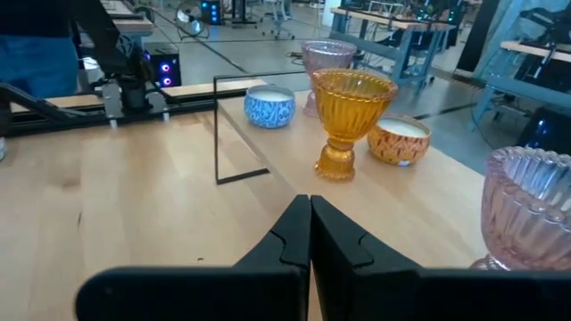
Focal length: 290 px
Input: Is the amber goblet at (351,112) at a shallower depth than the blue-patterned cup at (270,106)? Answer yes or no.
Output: Yes
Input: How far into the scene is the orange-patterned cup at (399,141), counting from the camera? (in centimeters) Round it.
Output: Estimated at 29 cm.
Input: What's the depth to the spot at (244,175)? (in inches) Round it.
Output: That's 20 in.
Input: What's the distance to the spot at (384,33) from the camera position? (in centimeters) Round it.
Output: Around 349 cm.
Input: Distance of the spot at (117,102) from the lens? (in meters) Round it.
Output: 0.64 m from the camera.
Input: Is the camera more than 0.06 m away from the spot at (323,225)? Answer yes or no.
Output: Yes
